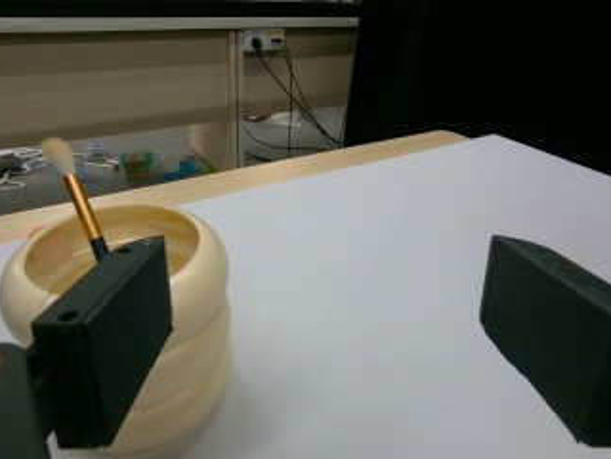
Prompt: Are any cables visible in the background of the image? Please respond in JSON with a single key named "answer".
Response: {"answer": "yes"}

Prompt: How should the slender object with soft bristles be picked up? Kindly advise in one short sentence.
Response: It should be grasped gently by its handle and lifted straight upward, without pressing on the bristles.

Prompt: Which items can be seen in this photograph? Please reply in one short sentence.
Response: The photograph shows a cream-coloured ridged container with a brush in it, dark gripper jaws, a white surface with a wooden edge, and cables and assorted items in the background.

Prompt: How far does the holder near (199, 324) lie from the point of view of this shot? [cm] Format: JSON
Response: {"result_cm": 18.3}

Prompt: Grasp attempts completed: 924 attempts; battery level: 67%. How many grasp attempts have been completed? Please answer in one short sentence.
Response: A total of 924 grasp attempts have been completed.

